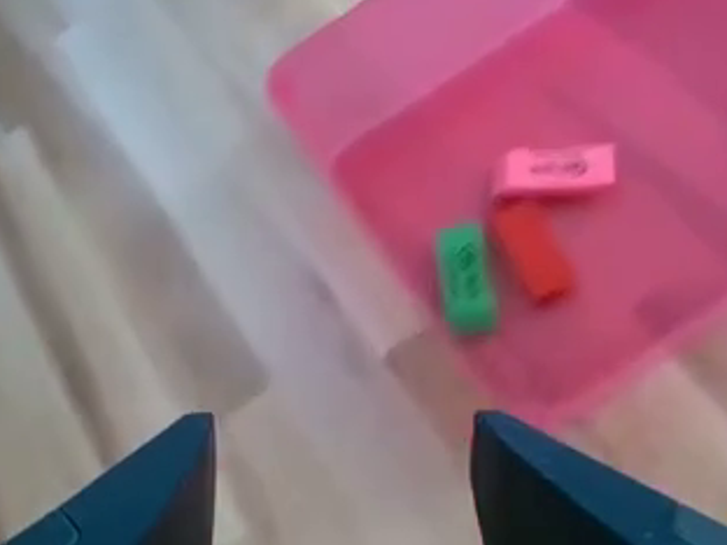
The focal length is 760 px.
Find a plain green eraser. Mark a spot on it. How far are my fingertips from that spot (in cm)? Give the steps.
Where the fingertips would meet: pixel (356, 443), depth: about 10.9 cm
Plain green eraser: pixel (467, 289), depth: about 32.0 cm
Forward = object depth - fingertip depth = 32.0 - 10.9 = 21.1 cm
Right of the fingertips: about 6.7 cm
Down from the fingertips: about -2.9 cm
Distance = sqrt(forward^2 + right^2 + down^2) = sqrt(21.1^2 + 6.7^2 + (-2.9)^2) = 22.3 cm
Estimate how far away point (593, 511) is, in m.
0.075
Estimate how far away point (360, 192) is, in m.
0.366
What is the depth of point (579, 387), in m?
0.301
